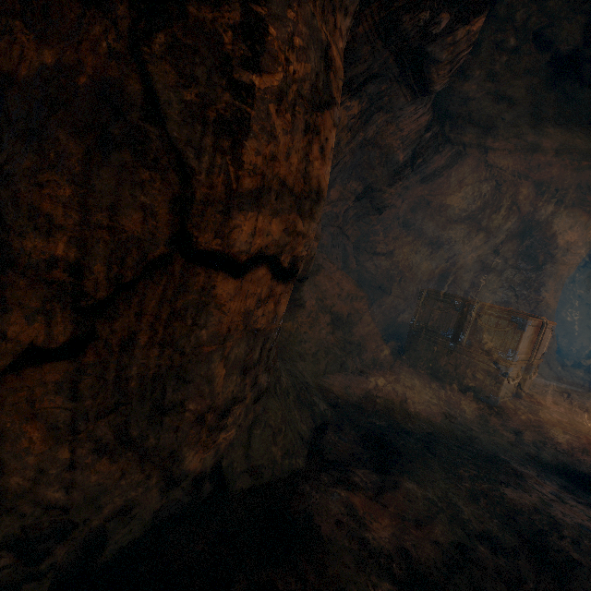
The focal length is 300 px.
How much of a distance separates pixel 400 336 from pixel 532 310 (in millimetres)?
4303

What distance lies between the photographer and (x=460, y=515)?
96.7 inches

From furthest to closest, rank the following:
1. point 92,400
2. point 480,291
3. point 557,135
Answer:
point 480,291 > point 557,135 > point 92,400

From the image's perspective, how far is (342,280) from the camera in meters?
6.35

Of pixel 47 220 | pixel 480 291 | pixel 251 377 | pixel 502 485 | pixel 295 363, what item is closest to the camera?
pixel 47 220

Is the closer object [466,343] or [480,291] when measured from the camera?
[466,343]

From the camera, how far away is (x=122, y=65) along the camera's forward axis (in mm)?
1252

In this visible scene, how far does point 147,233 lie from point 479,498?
11.4ft

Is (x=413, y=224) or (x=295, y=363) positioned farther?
(x=413, y=224)

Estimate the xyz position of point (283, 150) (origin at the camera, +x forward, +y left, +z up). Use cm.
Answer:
(164, 7, 81)

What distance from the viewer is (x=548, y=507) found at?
108 inches

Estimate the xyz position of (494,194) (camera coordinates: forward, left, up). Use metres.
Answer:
(8.47, -5.70, 2.90)

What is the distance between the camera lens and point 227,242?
1520 millimetres

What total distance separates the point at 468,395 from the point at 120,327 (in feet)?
20.4

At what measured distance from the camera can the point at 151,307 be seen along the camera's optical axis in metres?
1.45

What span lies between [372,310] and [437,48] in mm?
5985

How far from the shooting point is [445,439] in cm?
378

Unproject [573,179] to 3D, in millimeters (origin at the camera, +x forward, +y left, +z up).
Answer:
(6969, -6566, 2733)

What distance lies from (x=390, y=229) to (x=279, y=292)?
7215 mm

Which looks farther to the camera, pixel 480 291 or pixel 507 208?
pixel 480 291

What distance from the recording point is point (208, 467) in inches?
76.4

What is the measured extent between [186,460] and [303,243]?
1.54m

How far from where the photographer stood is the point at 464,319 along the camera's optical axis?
20.6 ft
